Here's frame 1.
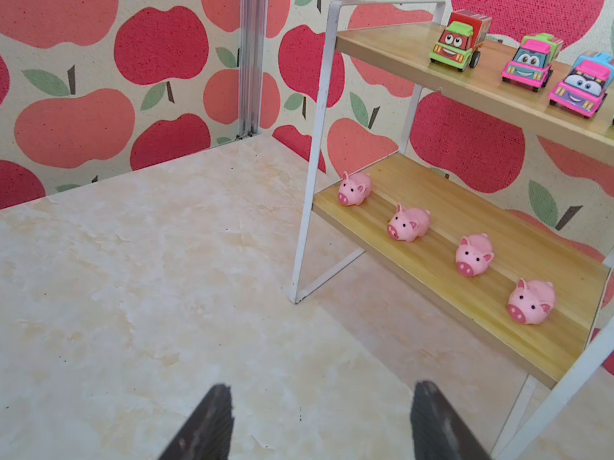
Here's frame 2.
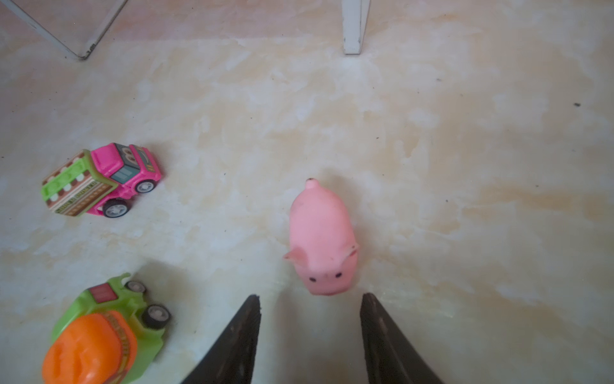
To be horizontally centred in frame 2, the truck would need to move right.
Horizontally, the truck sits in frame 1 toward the right.
